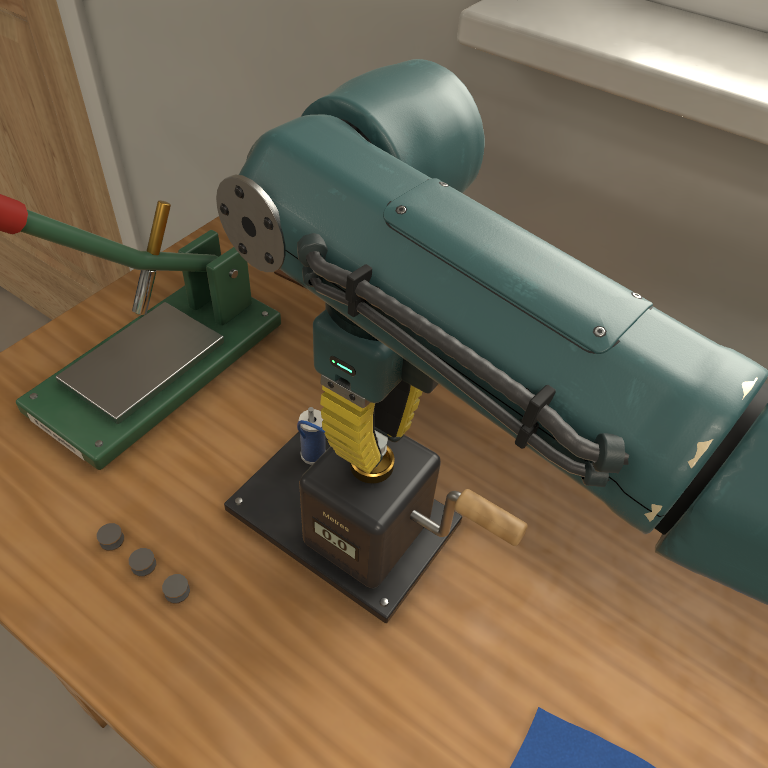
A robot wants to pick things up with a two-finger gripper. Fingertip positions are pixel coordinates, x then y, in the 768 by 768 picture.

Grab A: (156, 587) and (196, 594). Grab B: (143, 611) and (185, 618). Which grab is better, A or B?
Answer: A

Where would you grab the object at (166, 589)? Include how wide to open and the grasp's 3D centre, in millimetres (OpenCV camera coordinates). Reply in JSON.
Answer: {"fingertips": [[151, 601], [201, 580]], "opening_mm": 42, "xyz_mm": [-171, 171, 574]}

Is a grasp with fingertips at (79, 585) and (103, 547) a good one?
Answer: No

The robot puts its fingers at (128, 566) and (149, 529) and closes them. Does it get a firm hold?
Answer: No

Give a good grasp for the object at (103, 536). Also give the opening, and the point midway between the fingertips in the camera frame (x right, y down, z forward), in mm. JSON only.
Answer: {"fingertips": [[87, 550], [134, 527]], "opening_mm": 42, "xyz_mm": [-237, 134, 602]}

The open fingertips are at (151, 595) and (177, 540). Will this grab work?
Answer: No

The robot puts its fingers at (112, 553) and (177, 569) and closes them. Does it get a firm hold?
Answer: No

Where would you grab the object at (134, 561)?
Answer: [[118, 575], [167, 552]]

